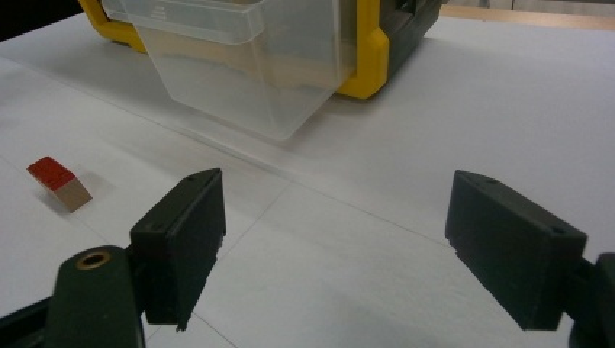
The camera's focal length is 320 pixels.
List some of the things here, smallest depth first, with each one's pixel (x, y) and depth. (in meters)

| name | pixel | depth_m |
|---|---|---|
| clear plastic bin | [266, 67] | 0.162 |
| red wooden block | [58, 180] | 0.192 |

